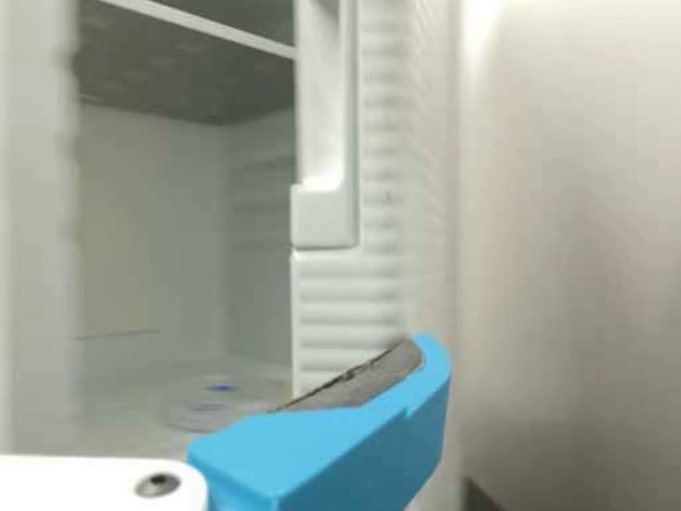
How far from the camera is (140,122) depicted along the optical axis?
2.008 feet

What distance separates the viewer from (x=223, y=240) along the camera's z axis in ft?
2.183

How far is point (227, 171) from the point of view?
2.151ft

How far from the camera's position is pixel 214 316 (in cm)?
66.0

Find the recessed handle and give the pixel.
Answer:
[323,117]

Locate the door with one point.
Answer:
[348, 305]

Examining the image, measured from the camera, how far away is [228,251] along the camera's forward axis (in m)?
0.659
